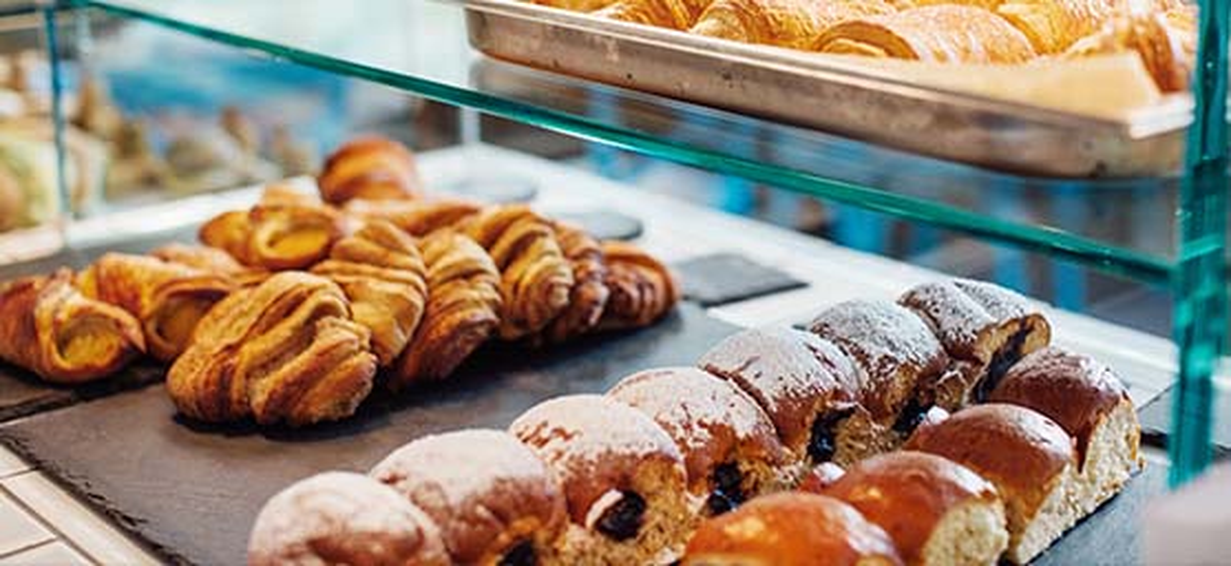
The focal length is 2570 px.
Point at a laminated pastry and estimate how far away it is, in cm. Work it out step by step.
Pixel: (275, 357)
Endpoints: (166, 381), (367, 334)
Apparent size = √((367 − 166)² + (381 − 334)²) = 206 px
Real size ≈ 10.0 cm
Depth = focal length × real size / apparent size = 2570 × 10.0 / 206 = 124.8 cm
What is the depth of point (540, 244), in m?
1.35
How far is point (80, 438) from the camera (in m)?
1.24
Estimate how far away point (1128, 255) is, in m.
0.92
